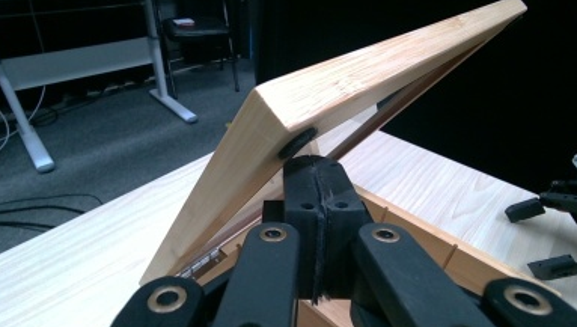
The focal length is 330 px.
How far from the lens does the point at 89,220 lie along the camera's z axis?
392 millimetres

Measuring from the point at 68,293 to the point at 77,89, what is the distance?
2.108 metres

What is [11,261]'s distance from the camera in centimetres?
33.8

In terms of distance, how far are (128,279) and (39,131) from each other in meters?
1.815

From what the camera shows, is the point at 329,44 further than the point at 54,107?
No

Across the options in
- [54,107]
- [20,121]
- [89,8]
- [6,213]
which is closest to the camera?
[6,213]

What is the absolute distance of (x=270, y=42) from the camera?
1568 mm

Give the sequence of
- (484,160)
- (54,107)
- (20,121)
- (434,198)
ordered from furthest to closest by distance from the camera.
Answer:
(54,107) → (20,121) → (484,160) → (434,198)

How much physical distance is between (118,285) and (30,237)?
1113 millimetres

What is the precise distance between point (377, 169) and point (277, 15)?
1.171 metres

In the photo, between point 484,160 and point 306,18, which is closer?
point 484,160

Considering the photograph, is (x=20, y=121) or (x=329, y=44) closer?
(x=329, y=44)

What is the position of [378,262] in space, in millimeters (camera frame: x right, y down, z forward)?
(17, 19, 63)

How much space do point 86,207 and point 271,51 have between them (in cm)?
106.1

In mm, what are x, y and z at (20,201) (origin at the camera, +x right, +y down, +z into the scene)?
(-1075, 151, 1276)

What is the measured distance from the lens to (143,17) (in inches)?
74.50

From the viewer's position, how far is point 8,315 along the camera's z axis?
29.1 cm

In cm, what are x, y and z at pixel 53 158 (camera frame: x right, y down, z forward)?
(-111.2, -2.1, 151.3)

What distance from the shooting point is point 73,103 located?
198.5cm

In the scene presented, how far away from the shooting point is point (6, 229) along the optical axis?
3.798 ft

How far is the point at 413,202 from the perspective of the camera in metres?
0.456

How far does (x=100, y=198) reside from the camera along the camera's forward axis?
1.322 m

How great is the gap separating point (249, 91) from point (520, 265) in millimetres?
2083
